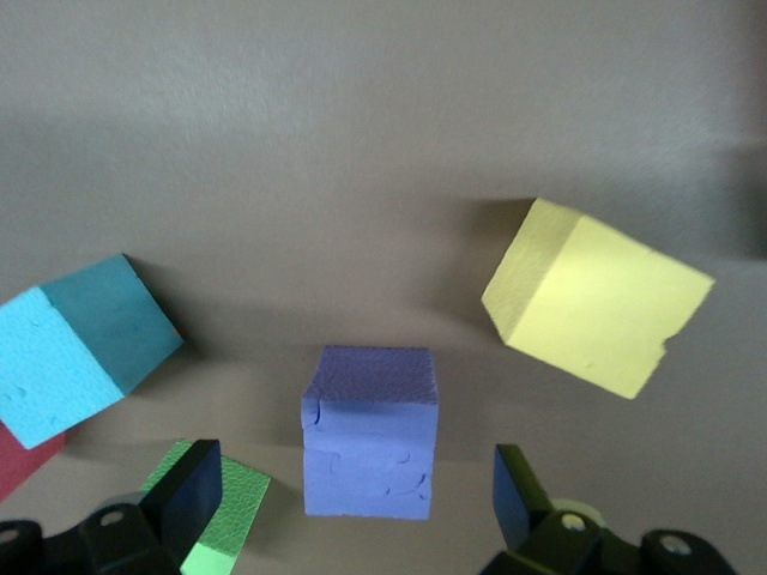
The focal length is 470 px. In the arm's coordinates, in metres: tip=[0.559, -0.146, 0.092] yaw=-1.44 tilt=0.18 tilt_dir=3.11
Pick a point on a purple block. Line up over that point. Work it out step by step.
Purple block: pixel (368, 404)
Spot straight below the gripper: (366, 411)
Offset right in the picture ≈ 0.000 m
Offset up in the picture ≈ 0.003 m
Picture right, in the arm's axes = (cos(yaw), sin(yaw)) = (cos(-1.44), sin(-1.44)) = (0.130, -0.991)
Picture up, in the arm's axes = (-sin(yaw), cos(yaw)) = (0.991, 0.130)
Move = offset right × picture right + offset up × picture up = 0.000 × (0.130, -0.991) + 0.003 × (0.991, 0.130) = (0.003, 0.000) m
New position = tip + move = (0.559, -0.146) + (0.003, 0.000) = (0.562, -0.146) m
Length of the move = √(0.003² + 0.000²) = 0.003 m
Lined up before the move (within 0.02 m)? 0.003 < 0.02, so yes
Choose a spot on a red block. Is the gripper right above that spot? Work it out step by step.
Red block: pixel (19, 461)
Spot straight below the gripper: (366, 411)
Offset right in the picture ≈ -0.188 m
Offset up in the picture ≈ -0.044 m
Picture right, in the arm's axes = (cos(yaw), sin(yaw)) = (cos(-1.44), sin(-1.44)) = (0.130, -0.991)
Picture up, in the arm's axes = (-sin(yaw), cos(yaw)) = (0.991, 0.130)
Move = offset right × picture right + offset up × picture up = -0.188 × (0.130, -0.991) + (-0.044) × (0.991, 0.130) = (-0.068, 0.181) m
New position = tip + move = (0.559, -0.146) + (-0.068, 0.181) = (0.491, 0.035) m
Length of the move = √((-0.068)² + 0.181²) = 0.193 m
Lined up (within 0.02 m)? 0.193 ≥ 0.02, so no
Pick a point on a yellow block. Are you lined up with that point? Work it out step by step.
Yellow block: pixel (579, 296)
Spot straight below the gripper: (366, 411)
Offset right in the picture ≈ 0.086 m
Offset up in the picture ≈ 0.051 m
Picture right, in the arm's axes = (cos(yaw), sin(yaw)) = (cos(-1.44), sin(-1.44)) = (0.130, -0.991)
Picture up, in the arm's axes = (-sin(yaw), cos(yaw)) = (0.991, 0.130)
Move = offset right × picture right + offset up × picture up = 0.086 × (0.130, -0.991) + 0.051 × (0.991, 0.130) = (0.062, -0.079) m
New position = tip + move = (0.559, -0.146) + (0.062, -0.079) = (0.621, -0.225) m
Length of the move = √(0.062² + (-0.079)²) = 0.100 m
Lined up (within 0.02 m)? 0.100 ≥ 0.02, so no
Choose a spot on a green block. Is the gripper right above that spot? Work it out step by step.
Green block: pixel (213, 556)
Spot straight below the gripper: (366, 411)
Offset right in the picture ≈ -0.079 m
Offset up in the picture ≈ -0.082 m
Picture right, in the arm's axes = (cos(yaw), sin(yaw)) = (cos(-1.44), sin(-1.44)) = (0.130, -0.991)
Picture up, in the arm's axes = (-sin(yaw), cos(yaw)) = (0.991, 0.130)
Move = offset right × picture right + offset up × picture up = -0.079 × (0.130, -0.991) + (-0.082) × (0.991, 0.130) = (-0.092, 0.068) m
New position = tip + move = (0.559, -0.146) + (-0.092, 0.068) = (0.467, -0.078) m
Length of the move = √((-0.092)² + 0.068²) = 0.114 m
Lined up (within 0.02 m)? 0.114 ≥ 0.02, so no
